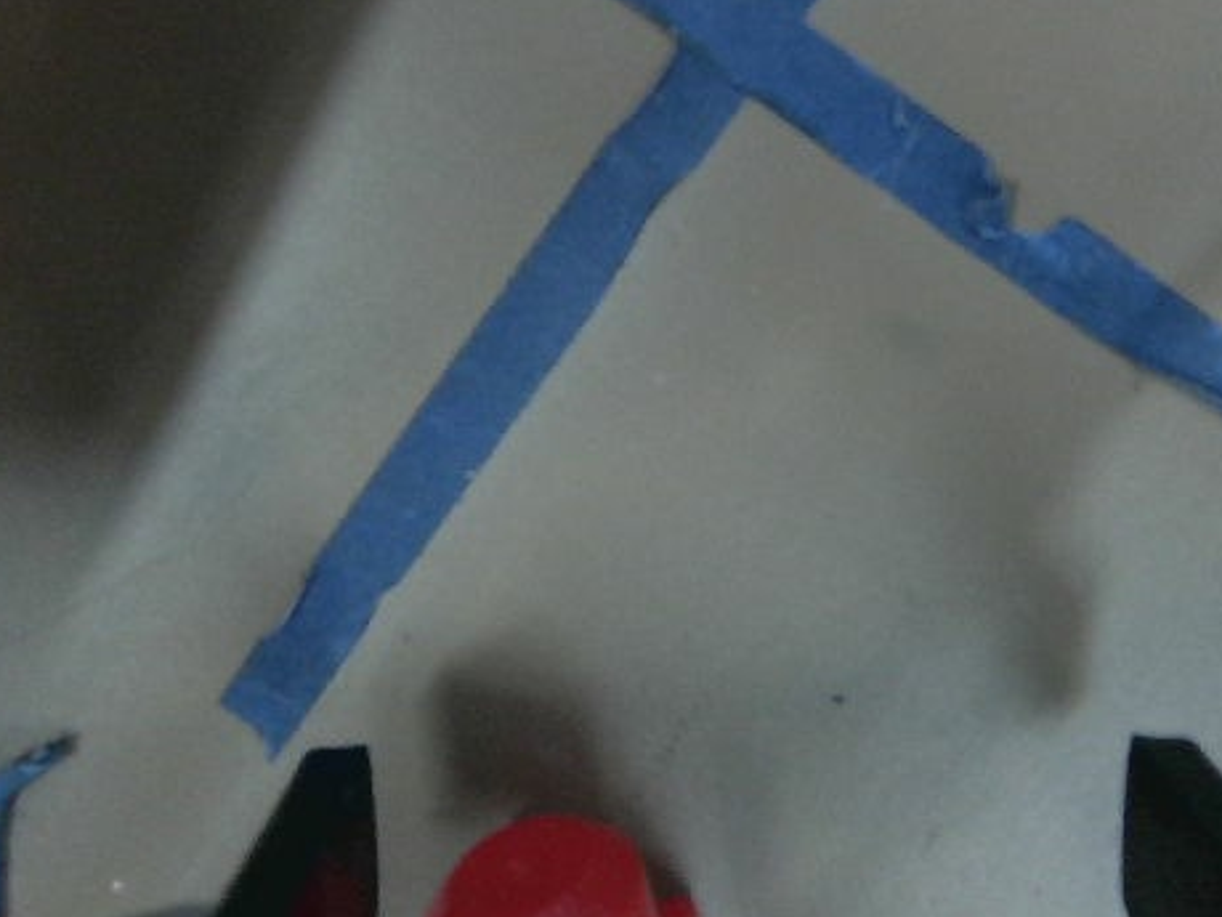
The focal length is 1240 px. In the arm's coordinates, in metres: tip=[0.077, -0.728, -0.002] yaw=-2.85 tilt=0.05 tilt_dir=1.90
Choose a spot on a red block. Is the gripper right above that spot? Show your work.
Red block: at (569, 894)
Going straight down, the gripper lands at: (741, 771)
Error right in the picture ~ -0.020 m
Error up in the picture ~ -0.001 m
Picture right, in the arm's axes = (cos(yaw), sin(yaw)) = (cos(-2.85), sin(-2.85)) = (-0.958, -0.287)
Picture up, in the arm's axes = (-sin(yaw), cos(yaw)) = (0.287, -0.958)
Move = error right * picture right + error up * picture up = -0.020 * (-0.958, -0.287) + (-0.001) * (0.287, -0.958) = (0.019, 0.007) m
Goal = tip + move = (0.077, -0.728) + (0.019, 0.007) = (0.096, -0.721) m
Distance to move = sqrt(0.019**2 + 0.007**2) = 0.02025 m
Lined up (within 0.02 m)? 0.02025 >= 0.02, so no
